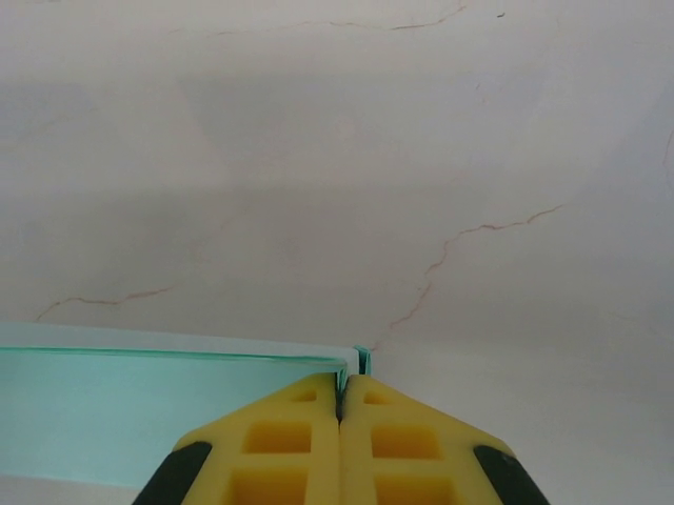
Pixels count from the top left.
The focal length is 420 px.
- depth of the surface at (617, 170)
Answer in a sentence.
- The surface at (617, 170) has a depth from the camera of 9.6 in.
- If I'm looking through this camera, how far away is the surface at (233, 109)? Answer in a sentence.
- The estimated depth of the surface at (233, 109) from the camera is 11.4 in.
- Please tell me the depth of the surface at (409, 166) as seen from the camera. Answer in a sentence.
- The surface at (409, 166) has a depth from the camera of 10.2 in.
- Is it more than 6 in from the camera to the surface at (537, 278)? Reply YES or NO.
- YES
- distance from the surface at (458, 386) to the surface at (617, 170)? Answer in a sentence.
- The Euclidean distance from the surface at (458, 386) to the surface at (617, 170) measures 6.4 in.
- which is nearer, the surface at (458, 386) or the surface at (362, 52)
Answer in a sentence.
- When the surface at (458, 386) and the surface at (362, 52) are compared by distance to the camera, the closer is the surface at (458, 386).
